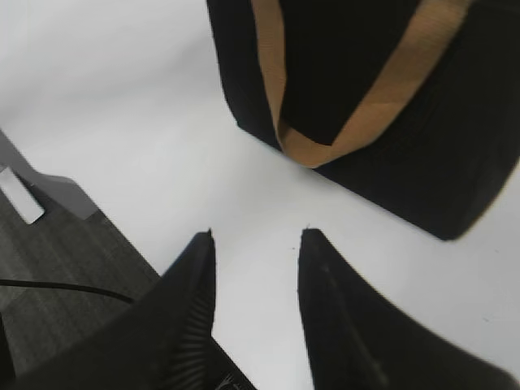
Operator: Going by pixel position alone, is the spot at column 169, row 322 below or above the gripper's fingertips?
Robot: below
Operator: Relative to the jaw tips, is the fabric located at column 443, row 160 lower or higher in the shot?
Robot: higher
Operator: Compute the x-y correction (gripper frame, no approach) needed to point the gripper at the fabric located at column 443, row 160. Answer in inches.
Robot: right 4.9 in, down 1.0 in
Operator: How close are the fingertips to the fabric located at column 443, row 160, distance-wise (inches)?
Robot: 7.5 in
